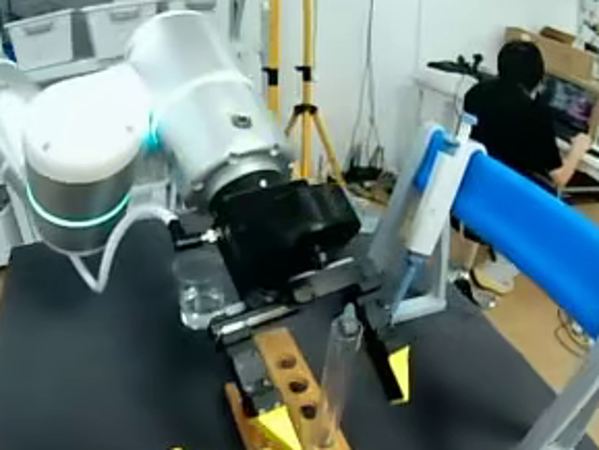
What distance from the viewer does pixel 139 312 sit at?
568 mm

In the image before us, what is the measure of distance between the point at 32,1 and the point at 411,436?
231.9 centimetres

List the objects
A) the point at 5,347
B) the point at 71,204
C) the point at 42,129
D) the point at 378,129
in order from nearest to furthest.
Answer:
the point at 42,129 < the point at 71,204 < the point at 5,347 < the point at 378,129

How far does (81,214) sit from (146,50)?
0.15m

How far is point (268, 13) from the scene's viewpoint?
1692 millimetres

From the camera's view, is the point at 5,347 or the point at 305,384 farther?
the point at 5,347

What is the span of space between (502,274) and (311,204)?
1935mm

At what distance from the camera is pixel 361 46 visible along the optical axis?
258.6 cm

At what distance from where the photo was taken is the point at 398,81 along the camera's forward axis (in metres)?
2.83

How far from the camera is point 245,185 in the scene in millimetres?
312

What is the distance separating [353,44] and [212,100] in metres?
2.50

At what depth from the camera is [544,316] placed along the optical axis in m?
1.83

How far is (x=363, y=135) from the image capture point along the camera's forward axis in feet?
9.50

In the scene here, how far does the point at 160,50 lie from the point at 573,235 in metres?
0.37

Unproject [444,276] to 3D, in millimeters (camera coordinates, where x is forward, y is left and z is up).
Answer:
(576, -200, -65)

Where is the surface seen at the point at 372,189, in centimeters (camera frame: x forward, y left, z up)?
(280.4, -46.9, 23.3)

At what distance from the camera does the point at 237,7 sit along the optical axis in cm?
207.6

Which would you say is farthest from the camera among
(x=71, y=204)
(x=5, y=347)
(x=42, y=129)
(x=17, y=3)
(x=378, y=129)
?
(x=378, y=129)

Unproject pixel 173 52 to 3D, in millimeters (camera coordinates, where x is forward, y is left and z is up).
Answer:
(341, 100, 149)

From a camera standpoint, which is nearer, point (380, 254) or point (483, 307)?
point (380, 254)

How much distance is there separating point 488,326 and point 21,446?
2.046 feet

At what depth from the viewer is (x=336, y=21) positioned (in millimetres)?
2455
